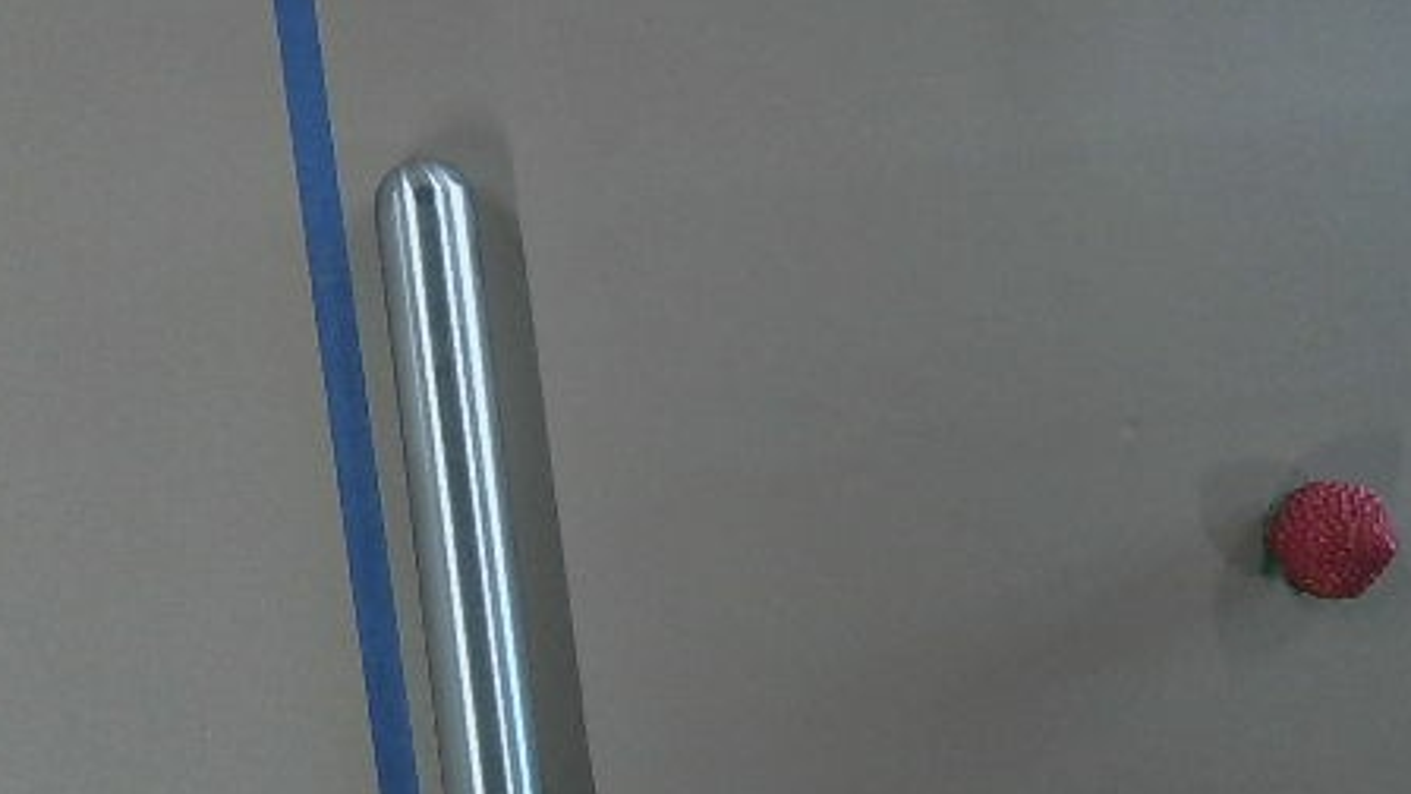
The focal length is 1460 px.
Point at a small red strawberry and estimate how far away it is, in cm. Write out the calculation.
Pixel: (1333, 537)
Edge pixels: (1332, 483), (1332, 597)
Size in pixels = 597 − 483 = 114 px
Physical size ≈ 3.0 cm
Depth = focal length × physical size / size in pixels = 1460 × 3.0 / 114 = 38.4 cm
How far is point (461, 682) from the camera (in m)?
0.36
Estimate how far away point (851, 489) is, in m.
0.39
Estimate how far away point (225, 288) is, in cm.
36.6
